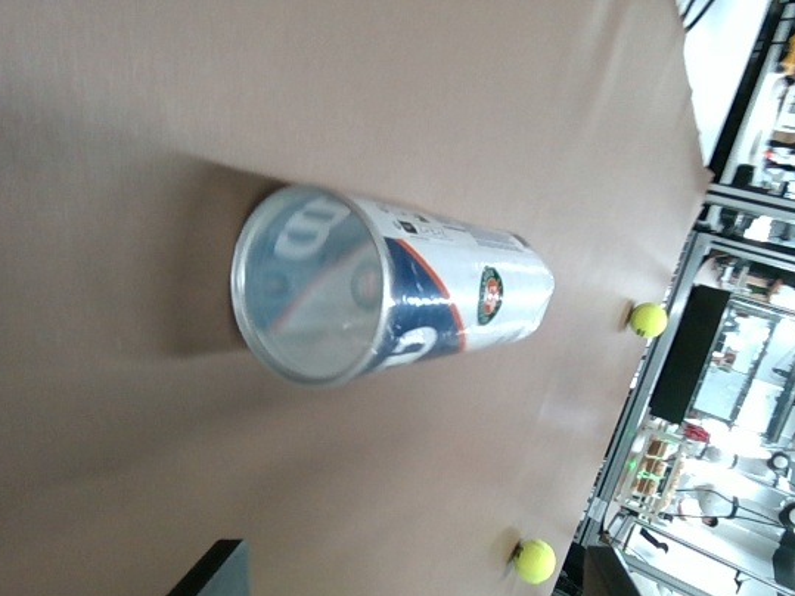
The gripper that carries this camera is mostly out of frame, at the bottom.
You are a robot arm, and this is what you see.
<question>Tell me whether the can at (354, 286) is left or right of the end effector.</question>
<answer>left</answer>
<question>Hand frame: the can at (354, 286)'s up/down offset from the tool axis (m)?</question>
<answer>up: 0.086</answer>
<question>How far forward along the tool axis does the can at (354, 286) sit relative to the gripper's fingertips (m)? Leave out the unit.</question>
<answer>0.073</answer>
